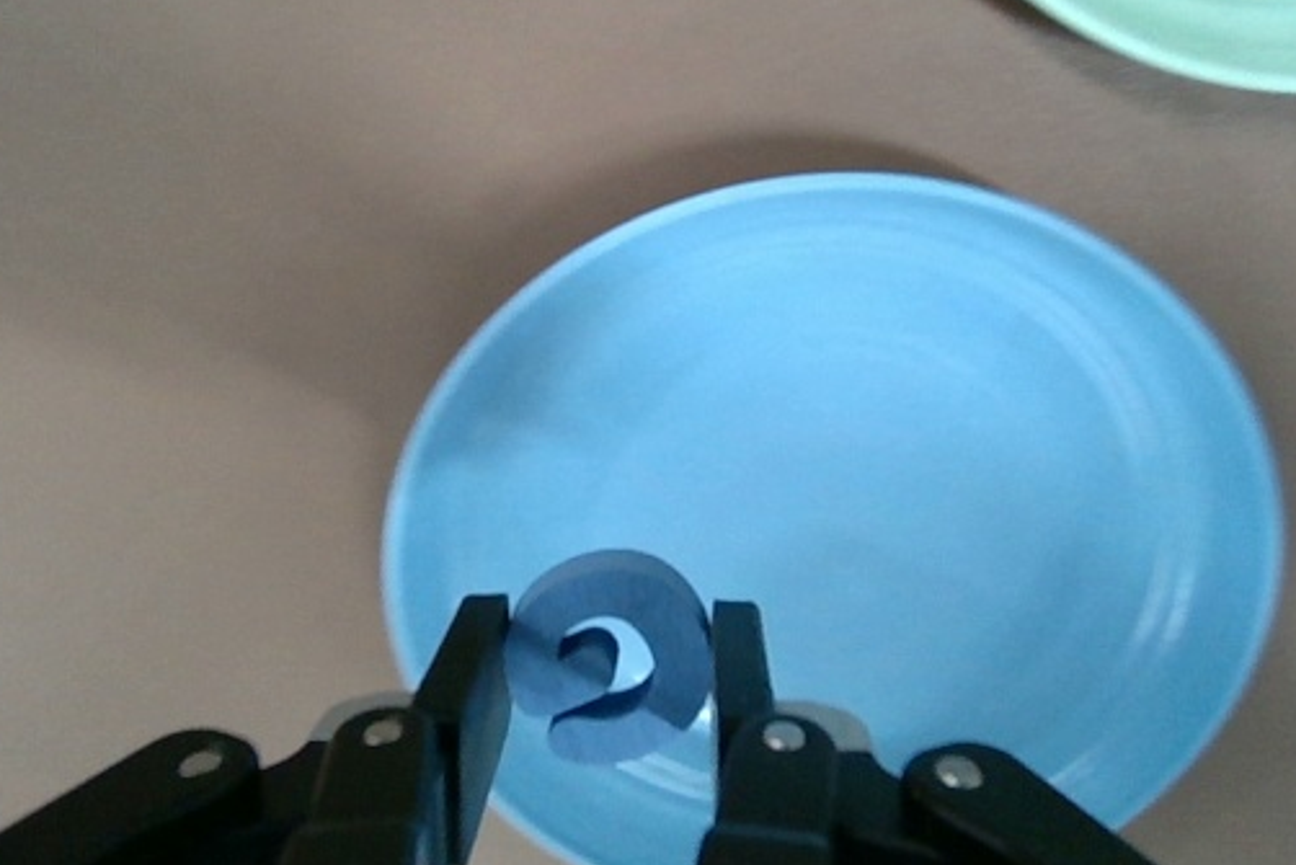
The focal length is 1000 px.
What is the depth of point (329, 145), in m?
0.216
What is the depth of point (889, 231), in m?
0.204
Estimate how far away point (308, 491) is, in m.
0.246
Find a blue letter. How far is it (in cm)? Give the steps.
Position in the image: (602, 657)
Edge pixels: (609, 551), (609, 765)
Span in pixels = 765 - 551 = 214 px
True span ≈ 3.3 cm
Distance from the camera = focal length · true span / span in pixels = 1000 · 3.3 / 214 = 15.4 cm
